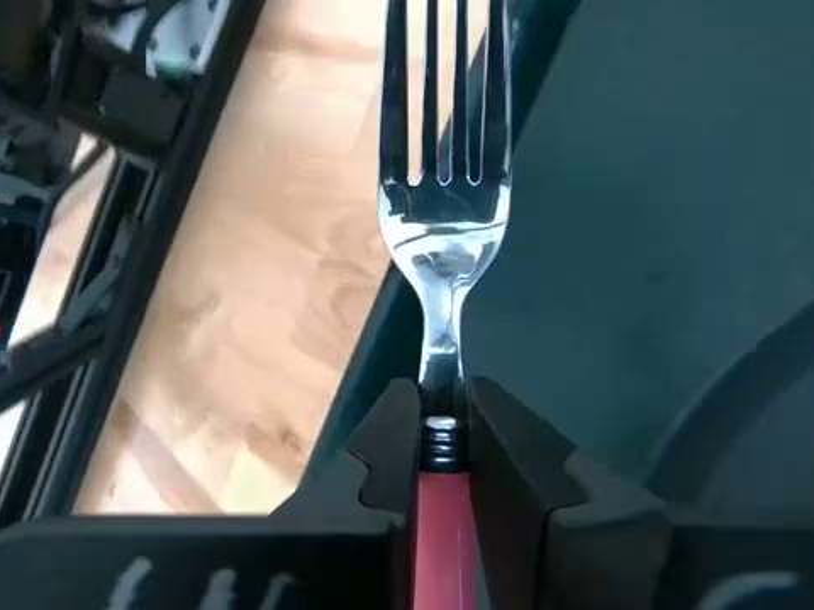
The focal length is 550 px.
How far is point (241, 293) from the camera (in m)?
0.272
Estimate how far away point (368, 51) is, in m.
0.248
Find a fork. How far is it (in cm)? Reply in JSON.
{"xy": [441, 212], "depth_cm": 10.1}
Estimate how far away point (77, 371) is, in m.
0.327
